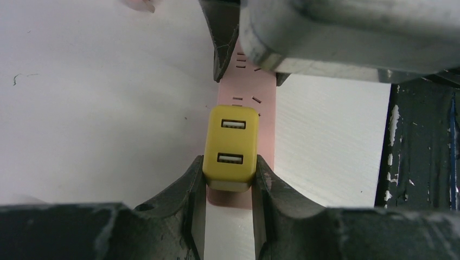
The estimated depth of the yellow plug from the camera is 11.3 cm.
